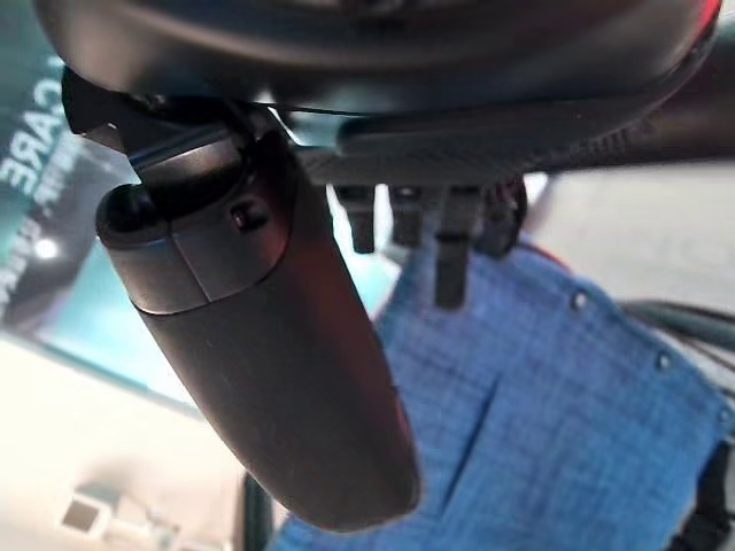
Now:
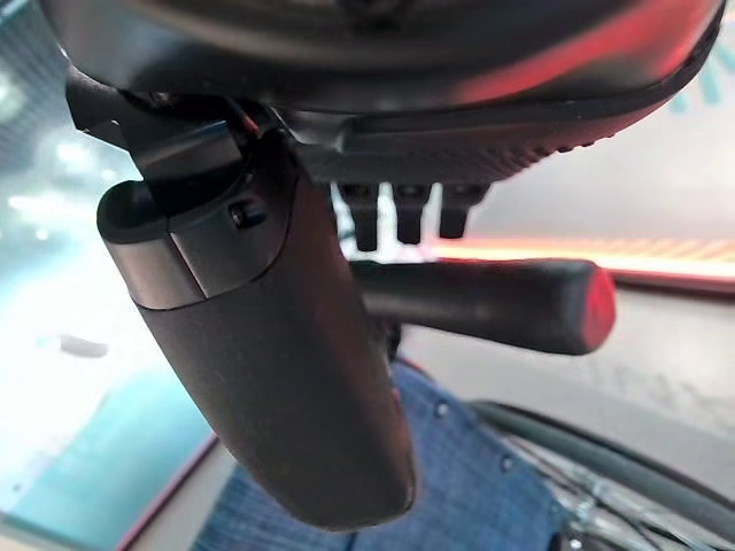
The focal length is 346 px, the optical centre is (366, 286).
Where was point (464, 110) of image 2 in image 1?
on the gripper
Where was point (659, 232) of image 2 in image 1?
out of view
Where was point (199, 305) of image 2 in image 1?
on the gripper
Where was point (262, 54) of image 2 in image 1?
on the gripper
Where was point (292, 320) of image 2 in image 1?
on the gripper
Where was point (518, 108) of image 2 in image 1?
on the gripper
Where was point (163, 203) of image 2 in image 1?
on the gripper
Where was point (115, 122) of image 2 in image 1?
on the gripper
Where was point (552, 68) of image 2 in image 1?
on the gripper
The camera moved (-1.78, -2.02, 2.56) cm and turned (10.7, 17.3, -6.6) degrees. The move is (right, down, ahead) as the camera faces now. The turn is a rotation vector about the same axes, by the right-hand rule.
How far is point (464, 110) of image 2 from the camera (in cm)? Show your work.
In image 1: it moves with the camera, so can't triangulate
Estimated depth ≈ 5.2 cm
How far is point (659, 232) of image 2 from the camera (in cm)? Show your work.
In image 1: out of view, so can't triangulate
Estimated depth ≈ 65.1 cm
